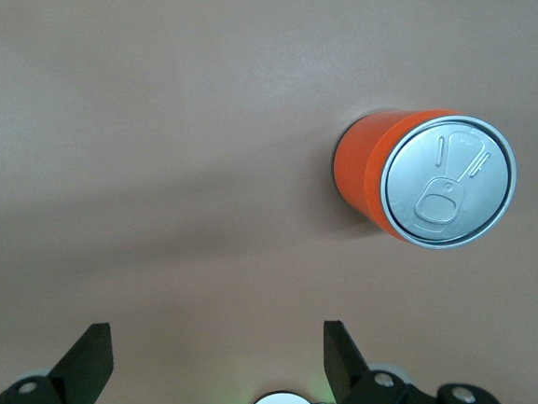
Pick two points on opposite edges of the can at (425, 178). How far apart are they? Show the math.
Real size ~ 17.2 cm
Edges: (425, 110), (425, 246)
Apparent size = 246 - 110 = 136 px
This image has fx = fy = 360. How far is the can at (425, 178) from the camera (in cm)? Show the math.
Distance from the camera = focal length * real size / apparent size = 360 * 17.2 / 136 = 45.5 cm
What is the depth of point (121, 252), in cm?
67.4
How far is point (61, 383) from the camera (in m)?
0.114
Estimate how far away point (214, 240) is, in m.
0.665
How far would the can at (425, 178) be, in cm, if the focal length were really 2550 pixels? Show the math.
Distance from the camera = focal length * real size / apparent size = 2550 * 17.2 / 136 = 322.5 cm
